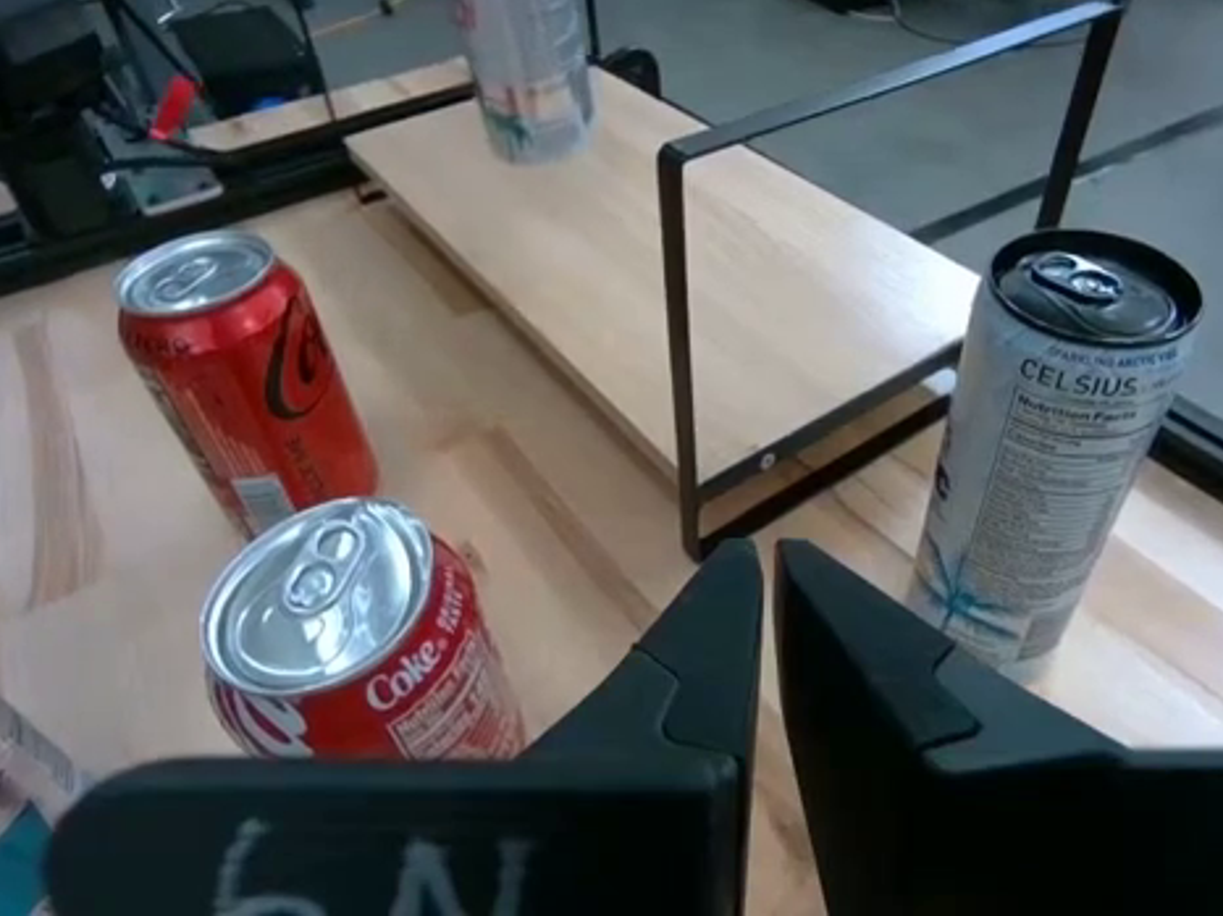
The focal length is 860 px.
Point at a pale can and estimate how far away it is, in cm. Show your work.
Location: (1090, 303)
Edges: (952, 414), (1132, 480)
Apparent span = √((1132 - 952)² + (480 - 414)²) = 192 px
Actual span ≈ 5.1 cm
Depth = focal length · actual span / apparent span = 860 · 5.1 / 192 = 22.8 cm
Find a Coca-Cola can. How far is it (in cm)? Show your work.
Location: (355, 670)
Edges: (200, 628), (486, 628)
Apparent span = 486 - 200 = 286 px
Actual span ≈ 6.4 cm
Depth = focal length · actual span / apparent span = 860 · 6.4 / 286 = 19.2 cm
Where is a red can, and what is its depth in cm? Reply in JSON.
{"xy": [221, 334], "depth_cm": 29.5}
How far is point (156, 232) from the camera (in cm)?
55.9
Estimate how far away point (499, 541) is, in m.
0.368
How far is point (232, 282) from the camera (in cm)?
30.1
